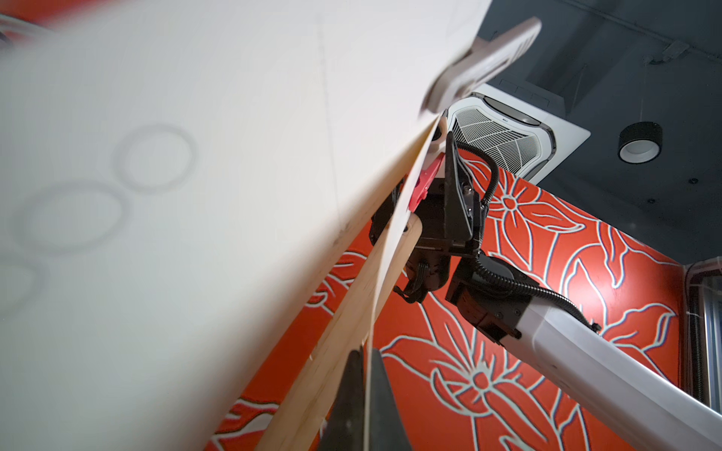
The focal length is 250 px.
farther from lens, the surface at (414, 394) or the surface at (562, 287): The surface at (562, 287)
farther from lens, the surface at (598, 370) or the surface at (196, 164): The surface at (598, 370)
farther from lens, the surface at (413, 317) or the surface at (453, 233): The surface at (413, 317)
the surface at (586, 393) z distance from camera: 22.8cm
distance the surface at (413, 317) to the surface at (414, 394): 12.1cm
